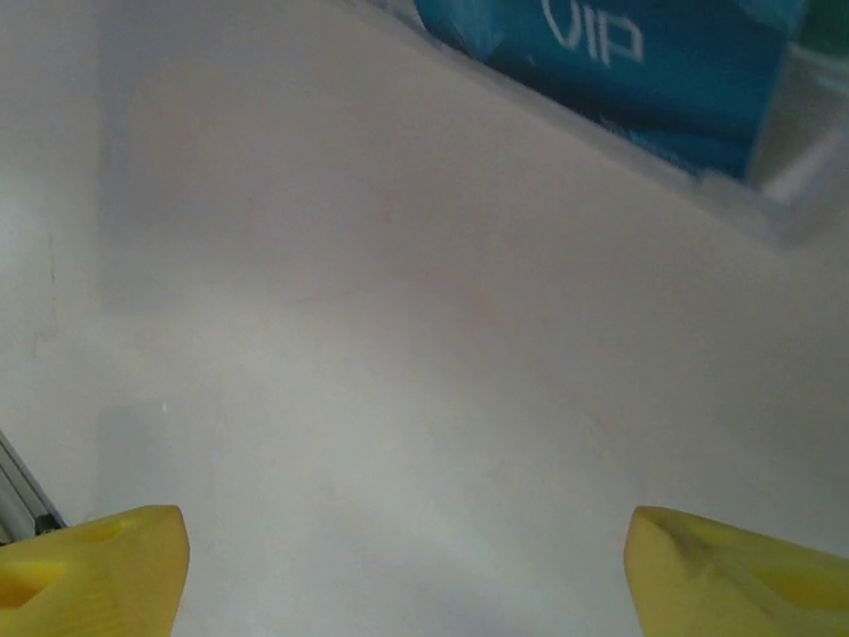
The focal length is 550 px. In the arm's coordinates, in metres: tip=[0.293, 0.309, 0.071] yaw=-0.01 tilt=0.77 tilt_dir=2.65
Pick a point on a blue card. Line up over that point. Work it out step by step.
Blue card: pixel (653, 63)
Spot straight below the gripper: (557, 447)
Error right in the picture: about 0.023 m
Error up in the picture: about 0.081 m
Picture right, in the arm's axes = (cos(yaw), sin(yaw)) = (cos(-0.01), sin(-0.01)) = (1.000, -0.010)
Picture up, in the arm's axes = (-sin(yaw), cos(yaw)) = (0.010, 1.000)
Move = error right * picture right + error up * picture up = 0.023 * (1.000, -0.010) + 0.081 * (0.010, 1.000) = (0.024, 0.081) m
Target = tip + move = (0.293, 0.309) + (0.024, 0.081) = (0.317, 0.390) m
Length of the move = sqrt(0.024^2 + 0.081^2) = 0.084 m
Lined up before the move (within 0.02 m)? 0.084 >= 0.02, so no
